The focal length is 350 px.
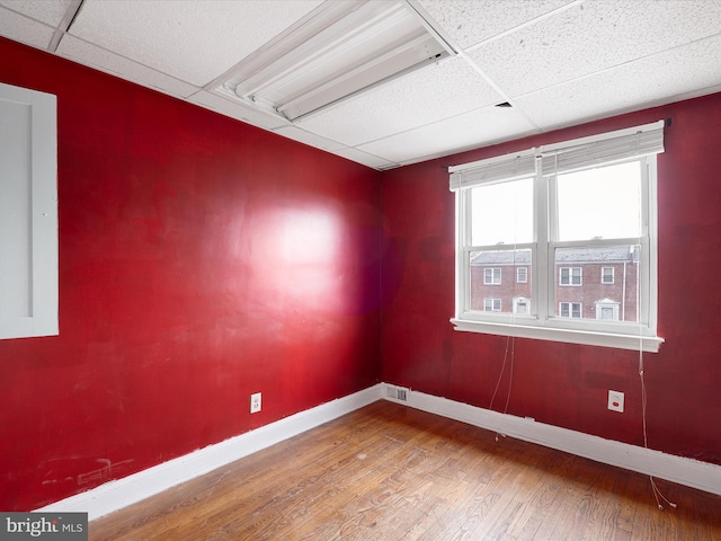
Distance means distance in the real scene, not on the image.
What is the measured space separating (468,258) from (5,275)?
3.11 metres

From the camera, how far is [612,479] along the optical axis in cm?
225

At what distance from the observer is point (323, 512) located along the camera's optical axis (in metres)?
1.94

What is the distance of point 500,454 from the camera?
8.45ft

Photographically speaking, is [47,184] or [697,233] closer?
[47,184]

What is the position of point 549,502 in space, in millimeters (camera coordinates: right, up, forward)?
(1112, -1365, 2047)

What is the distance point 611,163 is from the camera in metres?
2.46

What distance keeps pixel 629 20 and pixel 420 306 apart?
2504 millimetres

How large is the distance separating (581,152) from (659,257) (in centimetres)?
89

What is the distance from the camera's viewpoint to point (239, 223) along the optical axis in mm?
2535

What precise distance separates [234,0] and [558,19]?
4.46 ft

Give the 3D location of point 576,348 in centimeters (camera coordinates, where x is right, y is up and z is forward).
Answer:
(162, -59, 261)

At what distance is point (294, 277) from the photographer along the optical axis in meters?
2.93

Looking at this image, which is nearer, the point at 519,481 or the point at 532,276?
the point at 519,481

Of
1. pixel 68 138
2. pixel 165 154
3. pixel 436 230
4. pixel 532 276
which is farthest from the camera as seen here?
pixel 436 230

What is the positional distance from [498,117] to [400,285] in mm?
1794

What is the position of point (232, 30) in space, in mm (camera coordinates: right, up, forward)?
(-585, 1095, 1588)

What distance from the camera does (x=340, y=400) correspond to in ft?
10.8

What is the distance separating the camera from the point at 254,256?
2.62m

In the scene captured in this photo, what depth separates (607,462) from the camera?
2.44 metres

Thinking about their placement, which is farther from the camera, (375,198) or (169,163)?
(375,198)

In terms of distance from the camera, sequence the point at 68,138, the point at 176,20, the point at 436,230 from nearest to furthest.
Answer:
1. the point at 176,20
2. the point at 68,138
3. the point at 436,230

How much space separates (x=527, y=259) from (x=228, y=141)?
2.51 m
